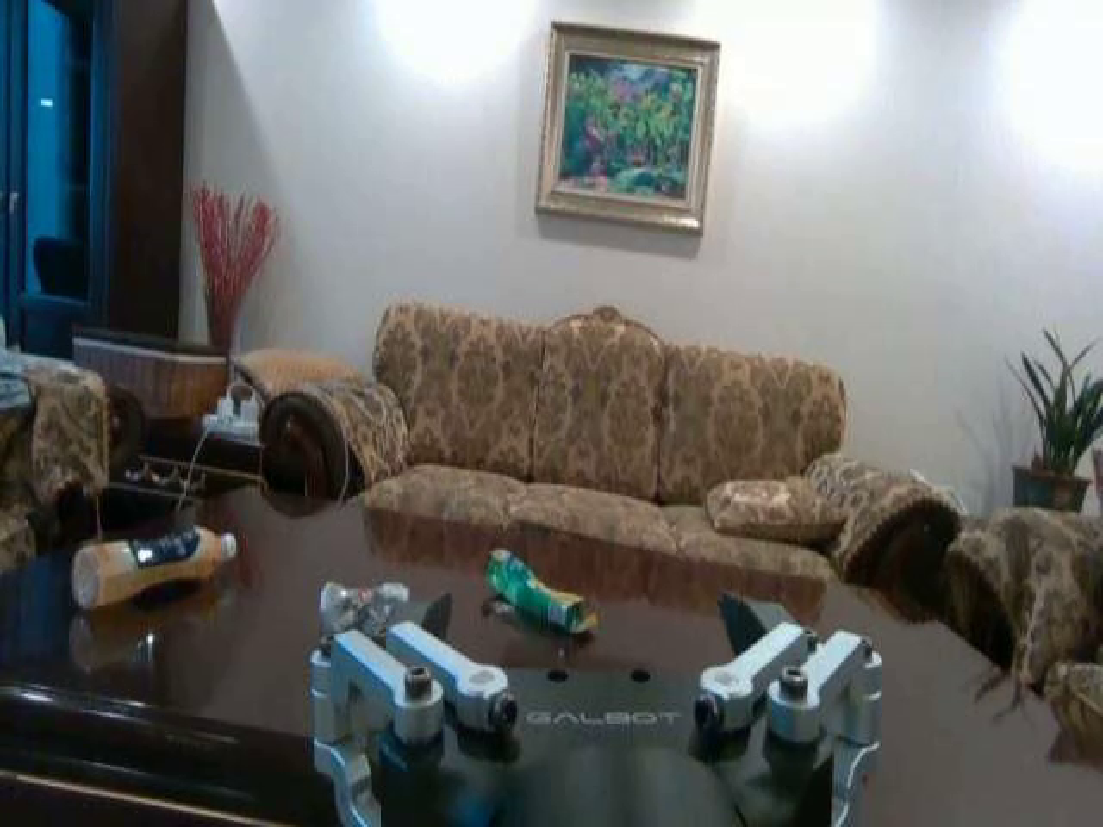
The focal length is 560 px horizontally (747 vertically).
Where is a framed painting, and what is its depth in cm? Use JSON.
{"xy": [629, 95], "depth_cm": 263.8}
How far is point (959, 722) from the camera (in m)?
0.823
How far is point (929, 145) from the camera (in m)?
2.560
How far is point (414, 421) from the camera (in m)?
2.429
